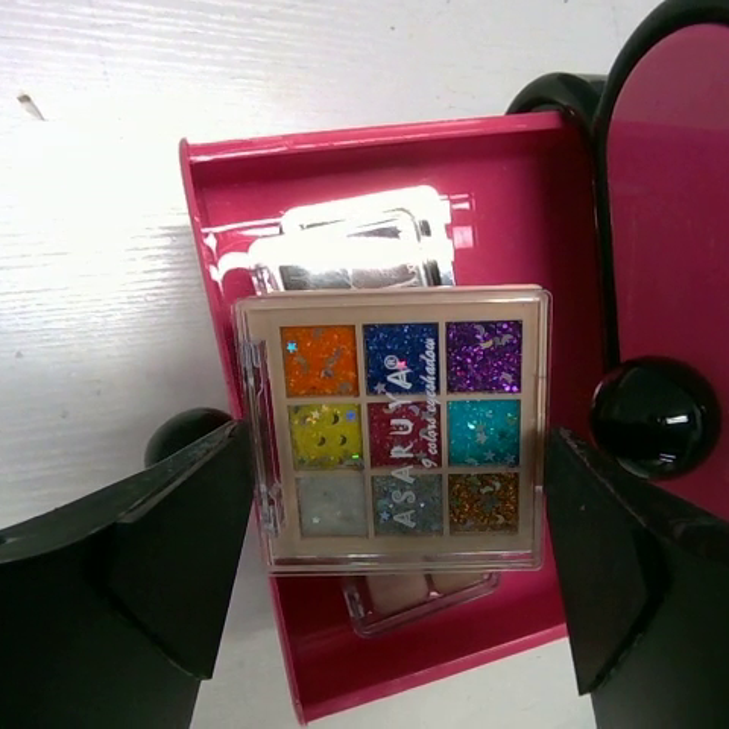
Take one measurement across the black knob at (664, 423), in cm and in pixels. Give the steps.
Actual size ≈ 2.8 cm
Endpoints: (605, 379), (706, 454)
Size in the image = √((706 - 605)² + (454 - 379)²) = 126 px
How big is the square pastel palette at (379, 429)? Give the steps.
Actual size ≈ 7.0 cm
Endpoints: (254, 432), (544, 427)
Size in the image = √((544 - 254)² + (432 - 427)²) = 290 px
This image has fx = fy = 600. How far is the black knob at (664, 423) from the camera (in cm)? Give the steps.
Distance from the camera = focal length · actual size / size in the image = 600 · 2.8 / 126 = 13.3 cm
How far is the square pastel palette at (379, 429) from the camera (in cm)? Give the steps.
Distance from the camera = focal length · actual size / size in the image = 600 · 7.0 / 290 = 14.5 cm
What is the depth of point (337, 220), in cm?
18.5
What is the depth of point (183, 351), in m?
0.241
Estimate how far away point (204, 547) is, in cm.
11.3
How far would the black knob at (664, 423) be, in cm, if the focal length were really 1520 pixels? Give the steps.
Distance from the camera = focal length · actual size / size in the image = 1520 · 2.8 / 126 = 33.8 cm
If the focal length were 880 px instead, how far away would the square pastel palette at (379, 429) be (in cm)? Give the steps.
Distance from the camera = focal length · actual size / size in the image = 880 · 7.0 / 290 = 21.2 cm
